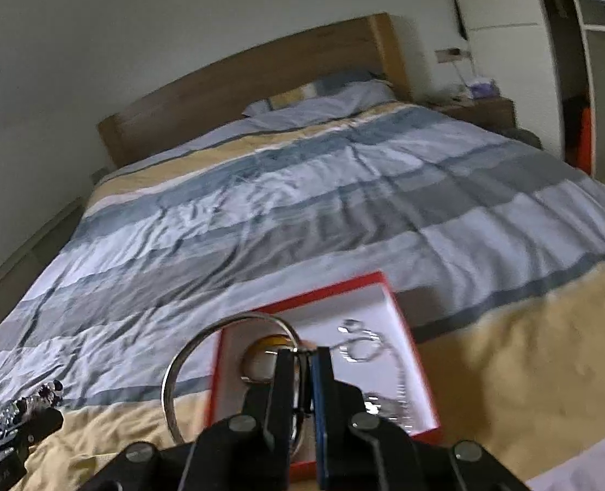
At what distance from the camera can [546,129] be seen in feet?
4.015

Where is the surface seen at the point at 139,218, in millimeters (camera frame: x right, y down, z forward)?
(-599, -108, 1125)

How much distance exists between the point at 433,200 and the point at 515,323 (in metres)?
0.307

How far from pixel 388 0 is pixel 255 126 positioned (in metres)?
1.116

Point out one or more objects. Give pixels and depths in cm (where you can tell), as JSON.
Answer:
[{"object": "box", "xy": [403, 335]}, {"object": "thin silver bangle", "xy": [175, 371]}, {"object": "nightstand", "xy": [482, 107], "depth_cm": 147.2}]

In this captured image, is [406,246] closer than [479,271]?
No

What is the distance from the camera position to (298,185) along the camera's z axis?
0.841 meters

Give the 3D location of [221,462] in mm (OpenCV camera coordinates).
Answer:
(-17, 46, 59)

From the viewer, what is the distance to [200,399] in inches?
13.33

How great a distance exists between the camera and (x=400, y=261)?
43.2 centimetres

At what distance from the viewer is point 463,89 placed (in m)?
1.702

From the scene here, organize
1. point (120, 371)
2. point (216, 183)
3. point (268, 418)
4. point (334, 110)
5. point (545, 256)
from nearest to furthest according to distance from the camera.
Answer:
1. point (268, 418)
2. point (545, 256)
3. point (120, 371)
4. point (216, 183)
5. point (334, 110)

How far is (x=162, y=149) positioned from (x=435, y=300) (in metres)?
1.920

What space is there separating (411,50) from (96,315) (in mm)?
1990

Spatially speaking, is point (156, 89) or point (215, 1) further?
point (156, 89)

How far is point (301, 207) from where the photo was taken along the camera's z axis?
2.298 ft

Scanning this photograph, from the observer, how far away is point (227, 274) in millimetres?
563

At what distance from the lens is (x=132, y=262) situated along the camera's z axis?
76.7 cm
